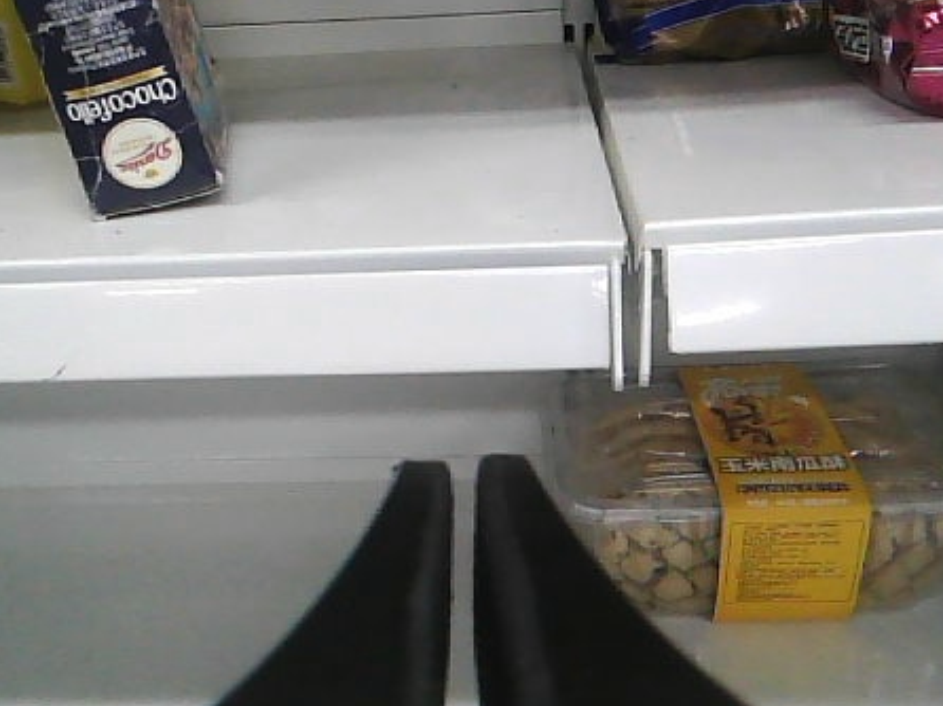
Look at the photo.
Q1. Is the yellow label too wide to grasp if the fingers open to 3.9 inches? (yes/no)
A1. No.

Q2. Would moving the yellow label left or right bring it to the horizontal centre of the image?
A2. Left.

